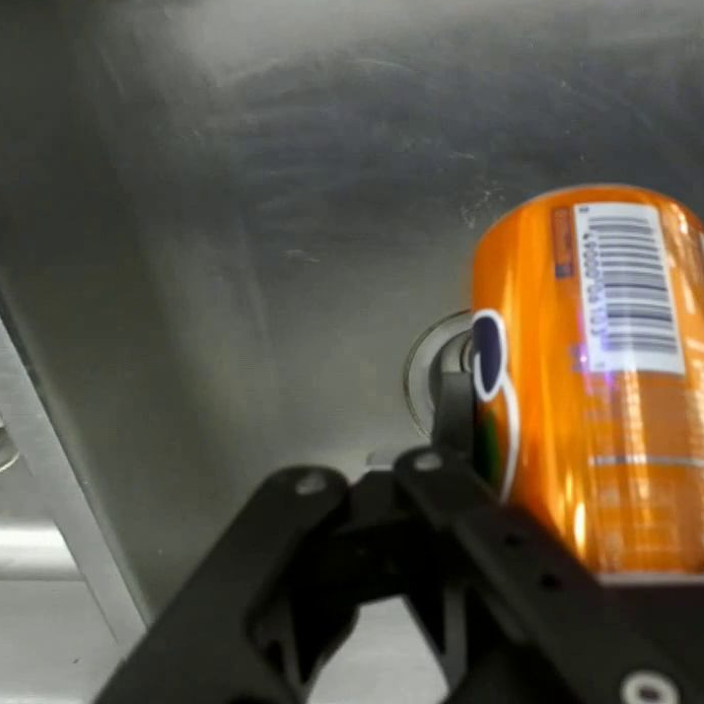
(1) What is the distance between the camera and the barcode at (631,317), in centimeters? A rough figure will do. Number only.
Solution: 14
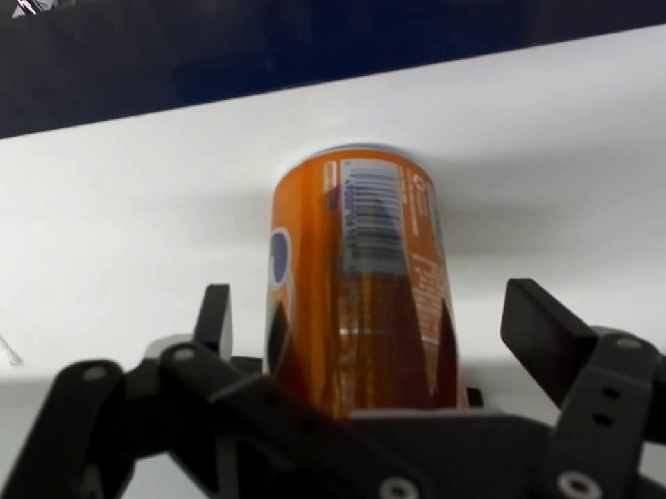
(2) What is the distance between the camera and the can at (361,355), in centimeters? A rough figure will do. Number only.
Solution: 13
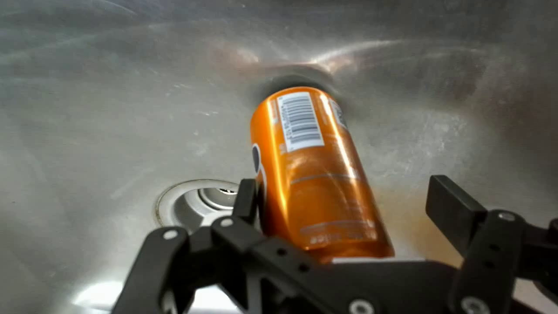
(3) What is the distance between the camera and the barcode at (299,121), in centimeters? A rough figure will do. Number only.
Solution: 16
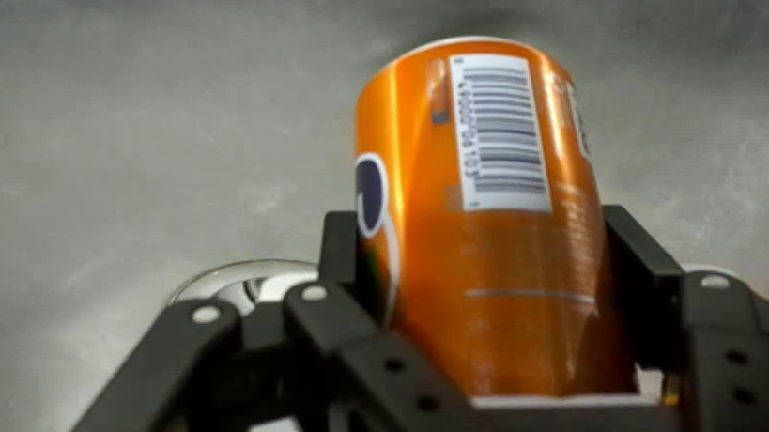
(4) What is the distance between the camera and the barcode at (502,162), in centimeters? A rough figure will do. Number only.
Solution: 14
